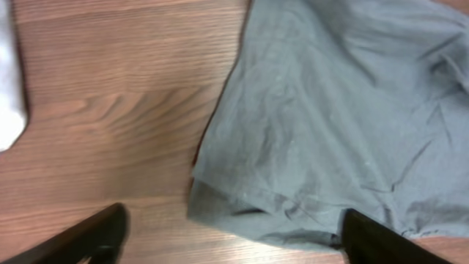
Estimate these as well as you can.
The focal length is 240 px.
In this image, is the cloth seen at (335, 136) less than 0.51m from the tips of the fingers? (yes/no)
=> yes
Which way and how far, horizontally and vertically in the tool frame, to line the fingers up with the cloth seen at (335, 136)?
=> right by 0.122m and down by 0.058m
